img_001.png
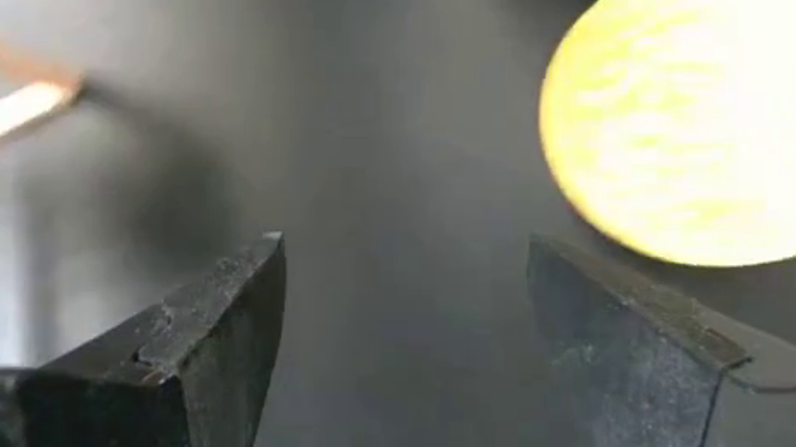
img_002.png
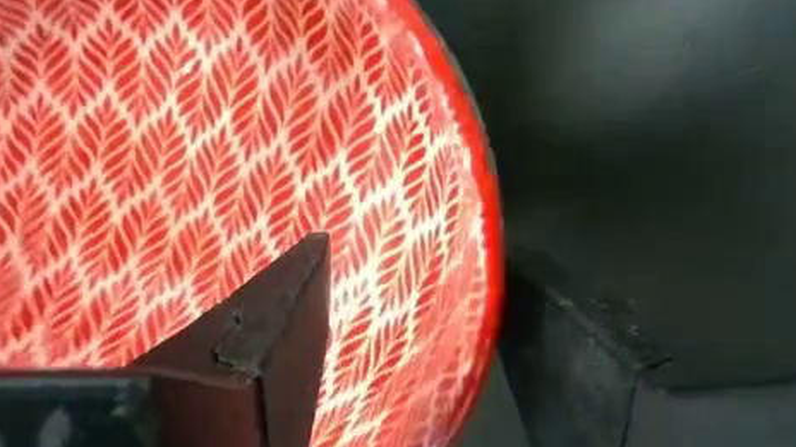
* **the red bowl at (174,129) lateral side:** left
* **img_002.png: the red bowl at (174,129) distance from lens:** 12.9 centimeters
